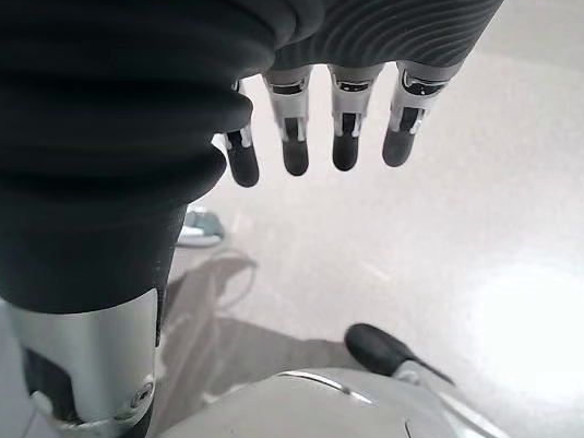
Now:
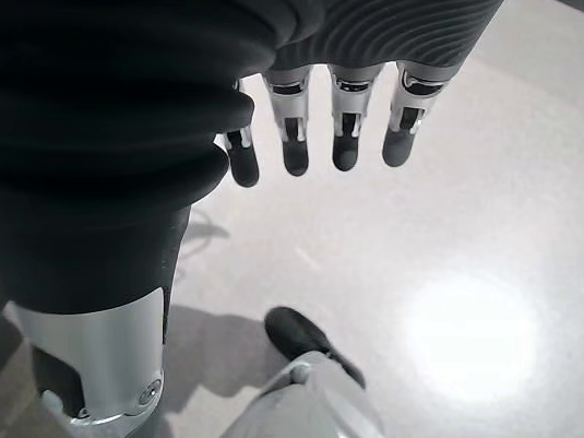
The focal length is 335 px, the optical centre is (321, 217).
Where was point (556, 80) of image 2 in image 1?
out of view
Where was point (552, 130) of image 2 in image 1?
out of view
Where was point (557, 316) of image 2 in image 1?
out of view
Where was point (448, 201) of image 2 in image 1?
[502, 195]
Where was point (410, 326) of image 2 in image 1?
[489, 324]
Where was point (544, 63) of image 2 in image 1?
[571, 45]
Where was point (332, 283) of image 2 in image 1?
[402, 294]
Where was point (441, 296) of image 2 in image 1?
[515, 290]
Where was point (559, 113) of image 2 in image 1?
out of view
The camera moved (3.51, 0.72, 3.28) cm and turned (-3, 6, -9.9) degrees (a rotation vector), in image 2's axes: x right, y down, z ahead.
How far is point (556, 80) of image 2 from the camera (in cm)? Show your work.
Match in image 1: out of view, so can't triangulate
Depth by eye ≈ 54.8 cm
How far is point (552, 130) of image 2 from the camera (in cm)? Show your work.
Match in image 1: out of view, so can't triangulate
Depth by eye ≈ 53.7 cm
